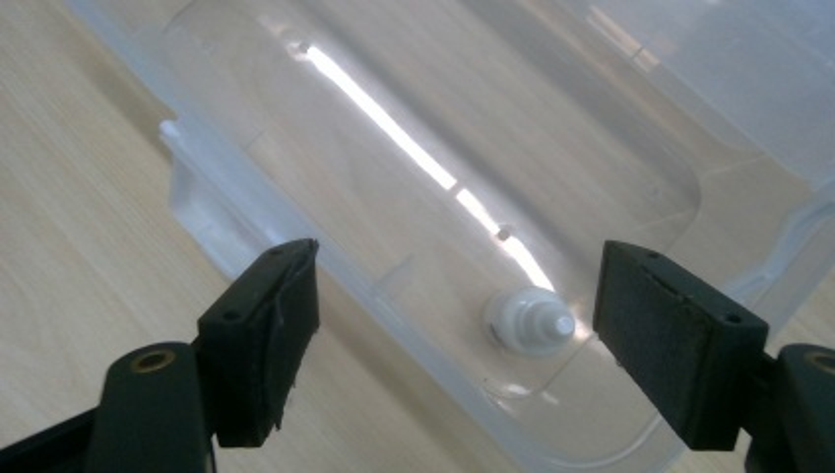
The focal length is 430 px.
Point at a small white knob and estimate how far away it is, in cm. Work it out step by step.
Pixel: (528, 324)
Edge pixels: (498, 342), (560, 300)
Size in pixels = √((560 − 498)² + (342 − 300)²) = 75 px
True size ≈ 4.1 cm
Distance = focal length × true size / size in pixels = 430 × 4.1 / 75 = 23.5 cm
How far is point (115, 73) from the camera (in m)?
0.251
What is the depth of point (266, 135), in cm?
24.8
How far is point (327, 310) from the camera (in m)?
0.235
